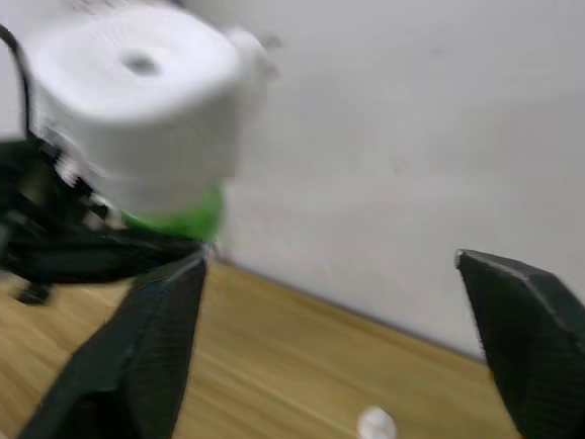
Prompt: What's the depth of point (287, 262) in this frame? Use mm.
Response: Around 398 mm.

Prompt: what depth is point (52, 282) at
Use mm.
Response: 165 mm or so.

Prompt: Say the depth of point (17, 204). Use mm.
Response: It's about 158 mm away.

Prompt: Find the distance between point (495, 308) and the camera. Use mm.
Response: It's roughly 83 mm from the lens.

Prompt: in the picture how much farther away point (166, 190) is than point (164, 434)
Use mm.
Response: That's about 50 mm.

